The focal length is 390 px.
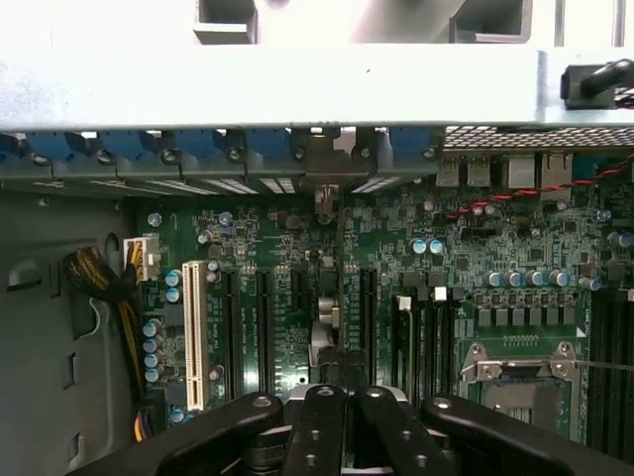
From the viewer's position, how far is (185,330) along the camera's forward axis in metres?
0.221

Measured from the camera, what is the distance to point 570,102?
83mm

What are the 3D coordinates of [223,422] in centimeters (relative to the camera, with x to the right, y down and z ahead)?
(-2.2, 4.2, 9.0)

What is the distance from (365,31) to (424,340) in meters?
0.194

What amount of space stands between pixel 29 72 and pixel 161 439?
81mm

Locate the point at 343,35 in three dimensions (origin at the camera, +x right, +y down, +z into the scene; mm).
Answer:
(17, -129, 240)

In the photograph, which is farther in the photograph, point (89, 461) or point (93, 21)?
point (93, 21)

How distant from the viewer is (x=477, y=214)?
22.3 centimetres

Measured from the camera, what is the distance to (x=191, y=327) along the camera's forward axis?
8.68 inches

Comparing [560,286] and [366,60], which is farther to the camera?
[560,286]

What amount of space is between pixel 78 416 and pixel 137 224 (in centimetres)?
10.4

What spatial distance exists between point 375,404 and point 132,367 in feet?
0.581

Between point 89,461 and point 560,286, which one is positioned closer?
point 89,461

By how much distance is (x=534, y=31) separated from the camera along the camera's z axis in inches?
9.79

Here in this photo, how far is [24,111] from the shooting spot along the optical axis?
0.079m

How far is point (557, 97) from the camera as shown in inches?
3.27

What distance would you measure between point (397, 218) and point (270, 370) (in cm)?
11.9

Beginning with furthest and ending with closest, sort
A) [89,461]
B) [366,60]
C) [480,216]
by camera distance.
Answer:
1. [480,216]
2. [89,461]
3. [366,60]

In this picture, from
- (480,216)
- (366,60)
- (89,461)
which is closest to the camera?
(366,60)

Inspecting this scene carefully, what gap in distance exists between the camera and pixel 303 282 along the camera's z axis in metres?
0.231

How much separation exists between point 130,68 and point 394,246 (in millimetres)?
180

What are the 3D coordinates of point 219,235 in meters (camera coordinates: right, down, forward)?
(-0.057, -0.004, 0.231)

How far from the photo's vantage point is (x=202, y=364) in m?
0.223
